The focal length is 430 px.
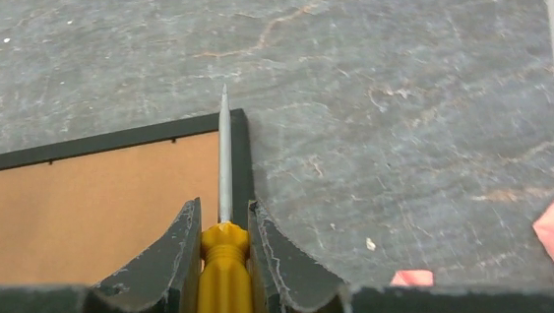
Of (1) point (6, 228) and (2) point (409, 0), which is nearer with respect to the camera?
(1) point (6, 228)

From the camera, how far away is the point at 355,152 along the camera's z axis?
40.2 cm

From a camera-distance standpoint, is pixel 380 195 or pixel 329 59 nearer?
pixel 380 195

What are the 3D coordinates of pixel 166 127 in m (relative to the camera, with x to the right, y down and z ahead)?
(-0.112, -0.030, 0.423)

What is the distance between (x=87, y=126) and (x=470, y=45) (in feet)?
1.337

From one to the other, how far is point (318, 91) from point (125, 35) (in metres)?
0.254

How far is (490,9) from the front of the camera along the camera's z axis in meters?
0.441

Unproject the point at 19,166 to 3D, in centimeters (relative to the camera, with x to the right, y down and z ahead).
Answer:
(-28.3, 1.1, 43.7)

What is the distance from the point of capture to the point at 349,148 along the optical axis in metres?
0.405

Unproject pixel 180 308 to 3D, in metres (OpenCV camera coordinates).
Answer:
(-0.014, 0.022, 0.061)

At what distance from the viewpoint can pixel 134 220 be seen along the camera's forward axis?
0.393 meters

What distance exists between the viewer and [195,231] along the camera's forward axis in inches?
4.34

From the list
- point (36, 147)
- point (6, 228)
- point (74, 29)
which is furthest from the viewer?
point (74, 29)

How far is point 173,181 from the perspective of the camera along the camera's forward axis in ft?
1.317

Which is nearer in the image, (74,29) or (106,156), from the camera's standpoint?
(106,156)

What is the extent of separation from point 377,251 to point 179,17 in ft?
1.147

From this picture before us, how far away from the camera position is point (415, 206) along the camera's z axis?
0.374m

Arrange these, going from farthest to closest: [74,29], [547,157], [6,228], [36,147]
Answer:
1. [74,29]
2. [36,147]
3. [6,228]
4. [547,157]

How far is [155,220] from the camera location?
0.390 meters

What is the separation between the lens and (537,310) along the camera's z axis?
0.114 ft

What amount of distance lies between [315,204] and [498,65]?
0.213 m

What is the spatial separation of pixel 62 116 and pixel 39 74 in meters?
0.082

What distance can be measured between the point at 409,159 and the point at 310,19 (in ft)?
0.626
